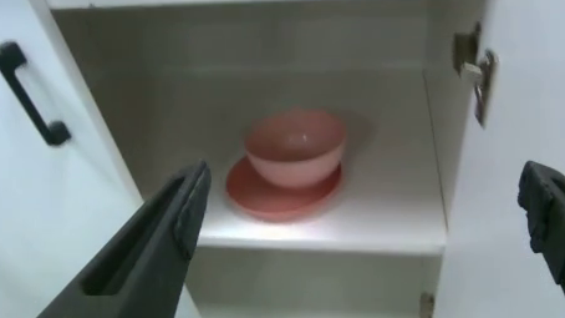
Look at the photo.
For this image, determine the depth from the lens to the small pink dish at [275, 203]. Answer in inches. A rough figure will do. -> Somewhere near 20 inches.
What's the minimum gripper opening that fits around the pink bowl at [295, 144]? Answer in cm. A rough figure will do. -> Looks like 14 centimeters.
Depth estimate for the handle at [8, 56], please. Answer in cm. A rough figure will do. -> 33 centimeters or so.
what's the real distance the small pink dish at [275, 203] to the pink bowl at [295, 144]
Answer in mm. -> Roughly 114 millimeters in a straight line.
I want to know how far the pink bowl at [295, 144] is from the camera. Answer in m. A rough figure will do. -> 0.59 meters or so.
